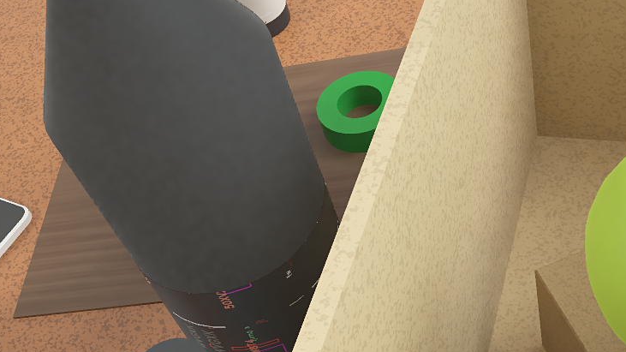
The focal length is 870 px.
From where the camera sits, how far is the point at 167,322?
53.7 centimetres

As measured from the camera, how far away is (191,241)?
1.050 ft

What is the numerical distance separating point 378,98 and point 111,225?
306mm

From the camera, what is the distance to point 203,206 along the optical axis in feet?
1.009

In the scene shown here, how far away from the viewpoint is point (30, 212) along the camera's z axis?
62.8 centimetres

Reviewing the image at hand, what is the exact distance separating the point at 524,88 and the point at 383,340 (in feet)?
0.828

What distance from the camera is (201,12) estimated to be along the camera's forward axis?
287 millimetres

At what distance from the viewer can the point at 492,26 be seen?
1.320ft

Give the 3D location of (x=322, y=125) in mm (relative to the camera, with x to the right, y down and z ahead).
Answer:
(6, -34, 592)

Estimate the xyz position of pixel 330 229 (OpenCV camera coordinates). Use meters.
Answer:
(0.007, 0.023, 0.370)

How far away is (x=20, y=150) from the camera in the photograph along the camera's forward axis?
68.4cm

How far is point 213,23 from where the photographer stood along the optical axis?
29.0cm

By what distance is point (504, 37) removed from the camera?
1.412 feet

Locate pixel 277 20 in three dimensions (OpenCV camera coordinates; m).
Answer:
(-0.029, -0.124, 0.692)
